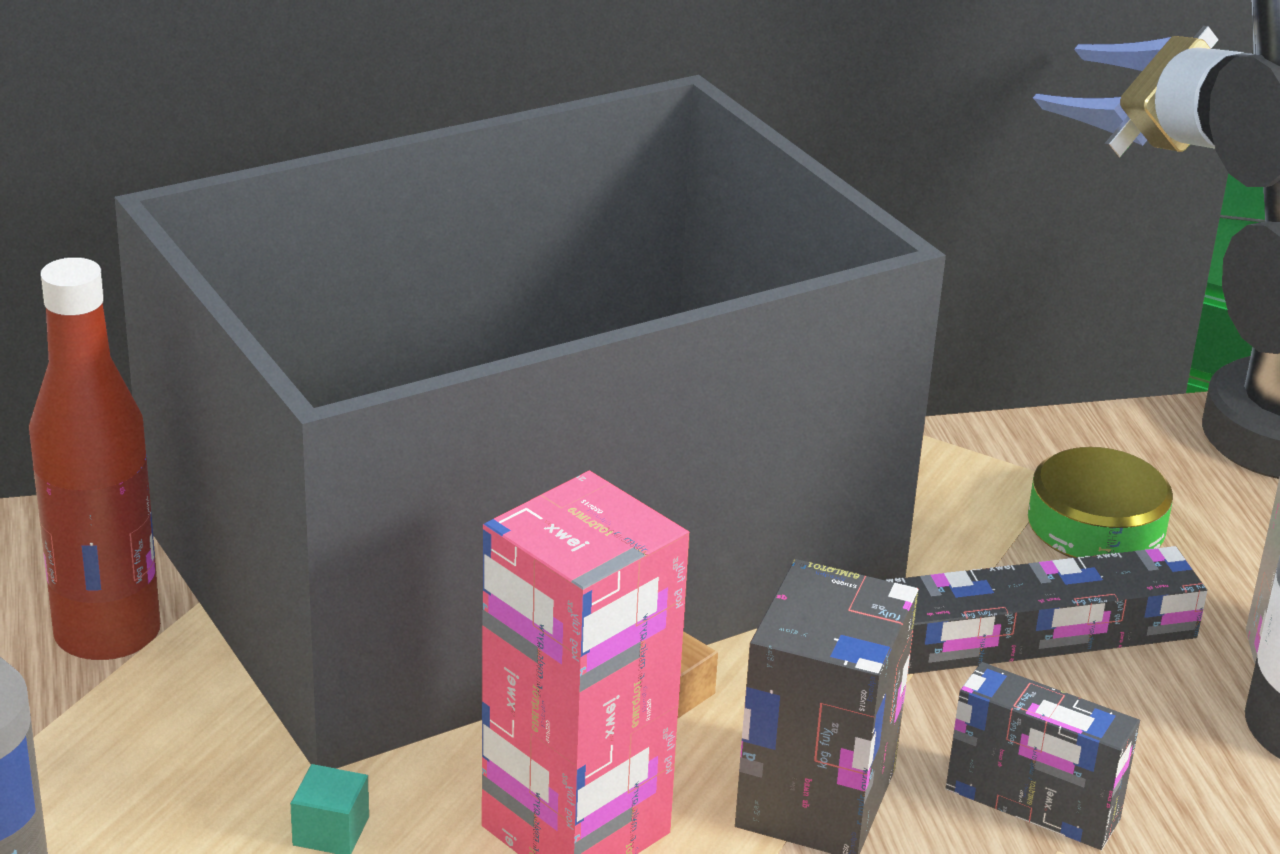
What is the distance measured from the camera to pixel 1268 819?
125.9cm

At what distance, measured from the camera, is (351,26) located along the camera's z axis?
5.364ft

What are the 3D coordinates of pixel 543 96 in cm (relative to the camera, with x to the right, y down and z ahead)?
(-6.9, -23.5, 169.5)

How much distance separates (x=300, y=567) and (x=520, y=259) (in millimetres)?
346

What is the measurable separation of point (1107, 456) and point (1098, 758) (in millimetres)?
319

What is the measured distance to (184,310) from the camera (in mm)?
1261

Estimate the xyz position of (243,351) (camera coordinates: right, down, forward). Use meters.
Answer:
(-0.198, -0.038, 1.192)

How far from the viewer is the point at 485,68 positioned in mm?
1674

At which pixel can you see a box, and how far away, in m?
(1053, 608), 1.346 m

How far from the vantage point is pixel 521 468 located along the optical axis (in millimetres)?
1224

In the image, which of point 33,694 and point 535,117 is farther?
point 535,117

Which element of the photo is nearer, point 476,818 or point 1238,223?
point 476,818

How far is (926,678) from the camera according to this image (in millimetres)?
1347

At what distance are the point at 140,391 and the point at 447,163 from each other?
8.82 inches

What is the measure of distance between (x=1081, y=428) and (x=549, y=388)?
0.500 meters

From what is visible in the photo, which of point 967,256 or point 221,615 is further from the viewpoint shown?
point 967,256

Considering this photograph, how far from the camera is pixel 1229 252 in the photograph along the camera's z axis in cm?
151.6

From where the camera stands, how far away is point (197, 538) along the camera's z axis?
134.8 cm
